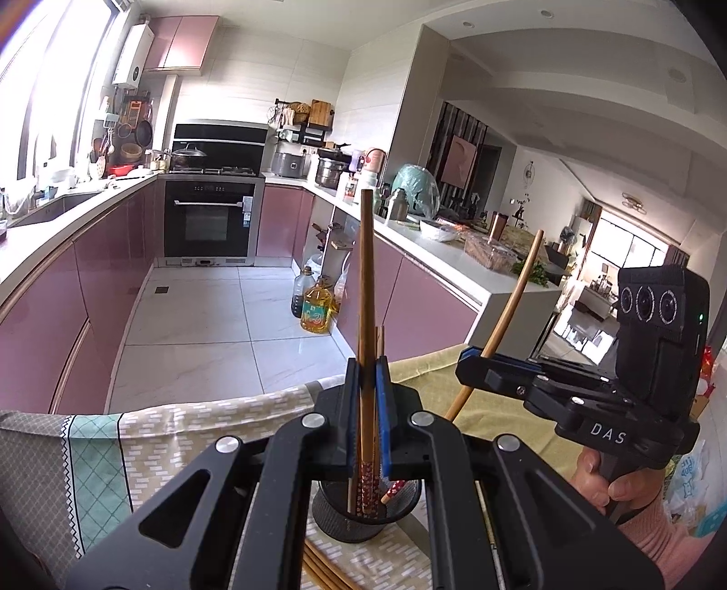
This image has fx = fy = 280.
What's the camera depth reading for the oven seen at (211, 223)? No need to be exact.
2.0 metres

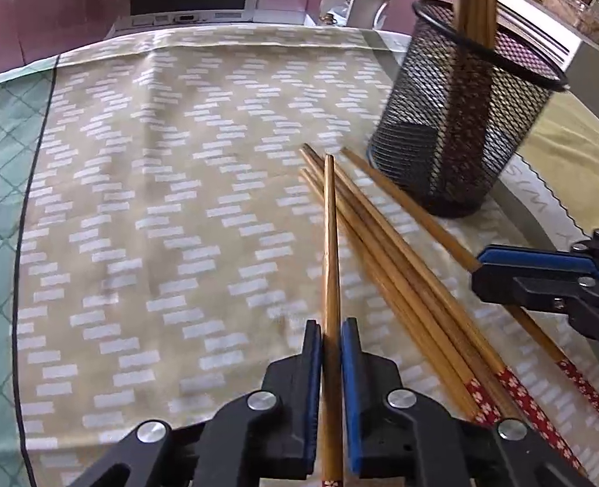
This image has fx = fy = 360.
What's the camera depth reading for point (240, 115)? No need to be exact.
0.2 metres

